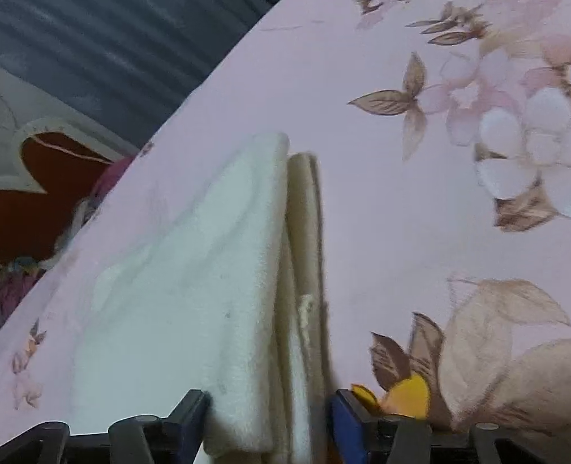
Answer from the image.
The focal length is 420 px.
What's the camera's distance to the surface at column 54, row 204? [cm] 175.1 cm
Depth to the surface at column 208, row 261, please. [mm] 163 mm
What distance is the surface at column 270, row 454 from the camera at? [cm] 11.2 cm
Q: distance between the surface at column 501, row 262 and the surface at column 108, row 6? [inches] 58.3 in
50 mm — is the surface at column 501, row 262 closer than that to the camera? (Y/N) N
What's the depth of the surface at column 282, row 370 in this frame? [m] 0.129 m
